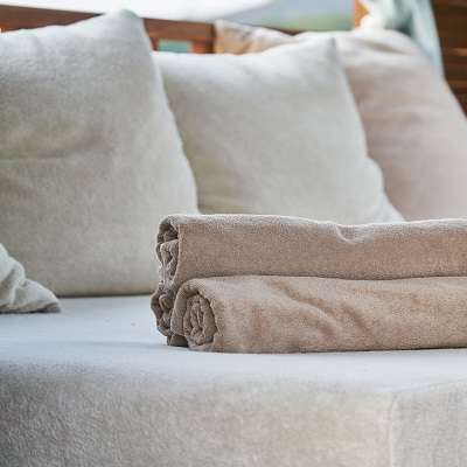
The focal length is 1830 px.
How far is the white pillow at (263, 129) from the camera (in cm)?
275.0
